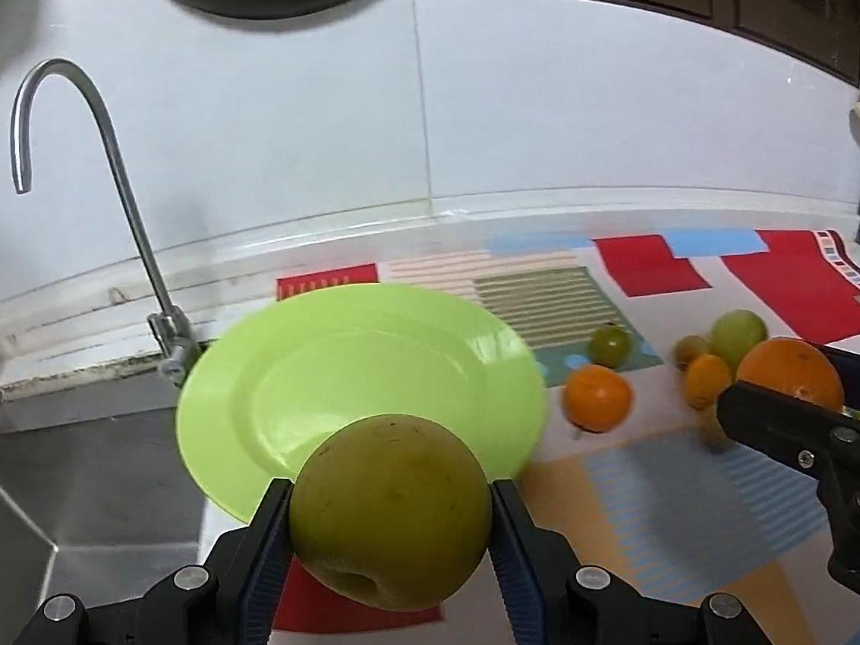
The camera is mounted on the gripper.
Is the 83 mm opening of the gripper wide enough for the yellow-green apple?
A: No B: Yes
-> B
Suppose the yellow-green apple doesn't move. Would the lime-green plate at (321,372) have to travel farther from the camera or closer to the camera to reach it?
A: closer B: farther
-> A
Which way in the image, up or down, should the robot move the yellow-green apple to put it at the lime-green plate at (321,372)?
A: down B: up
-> B
